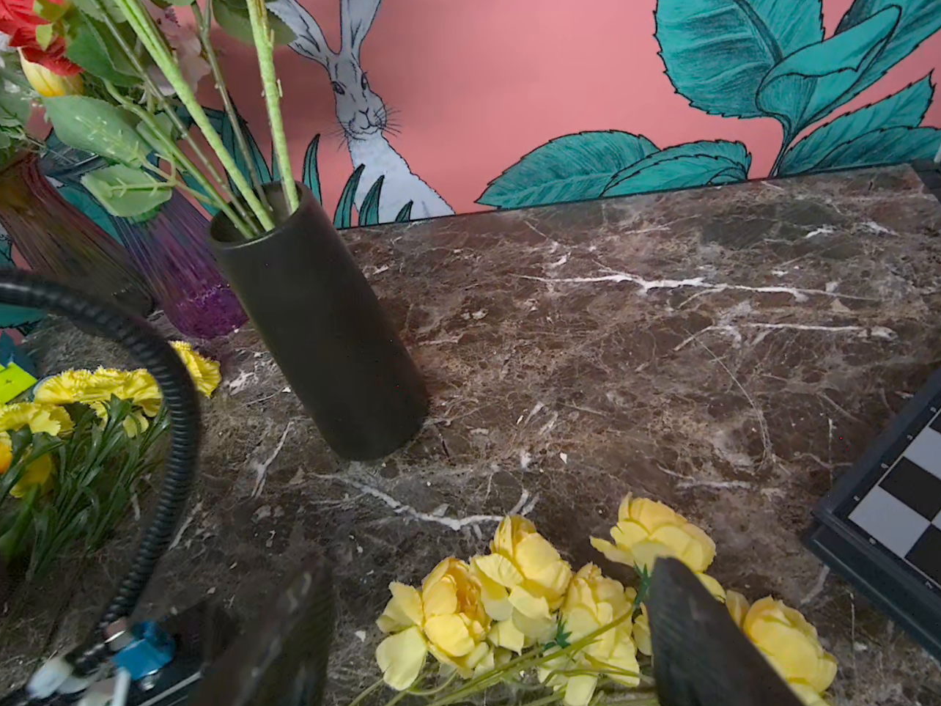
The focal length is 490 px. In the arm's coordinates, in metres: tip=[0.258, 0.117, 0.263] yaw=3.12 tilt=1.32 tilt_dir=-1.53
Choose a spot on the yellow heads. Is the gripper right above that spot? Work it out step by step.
Yellow heads: pixel (519, 577)
Going straight down, the gripper lands: below the image
Gap right in the image ≈ -0.026 m
Gap up in the image ≈ 0.077 m
Image right, in the arm's axes = (cos(yaw), sin(yaw)) = (cos(3.12), sin(3.12)) = (-1.000, 0.022)
Image up, in the arm's axes = (-sin(yaw), cos(yaw)) = (-0.022, -1.000)
Move = gap right × image right + gap up × image up = -0.026 × (-1.000, 0.022) + 0.077 × (-0.022, -1.000) = (0.024, -0.078) m
Target = tip + move = (0.258, 0.117) + (0.024, -0.078) = (0.282, 0.039) m
Length of the move = √(0.024² + (-0.078)²) = 0.082 m
Lined up (within 0.02 m)? 0.082 ≥ 0.02, so no
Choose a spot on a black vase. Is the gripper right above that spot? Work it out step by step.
Black vase: pixel (323, 334)
Going straight down, the gripper lands: below the image
Gap right in the image ≈ -0.139 m
Gap up in the image ≈ 0.196 m
Image right, in the arm's axes = (cos(yaw), sin(yaw)) = (cos(3.12), sin(3.12)) = (-1.000, 0.022)
Image up, in the arm's axes = (-sin(yaw), cos(yaw)) = (-0.022, -1.000)
Move = gap right × image right + gap up × image up = -0.139 × (-1.000, 0.022) + 0.196 × (-0.022, -1.000) = (0.135, -0.199) m
Target = tip + move = (0.258, 0.117) + (0.135, -0.199) = (0.393, -0.082) m
Length of the move = √(0.135² + (-0.199)²) = 0.240 m
Lined up (within 0.02 m)? 0.240 ≥ 0.02, so no
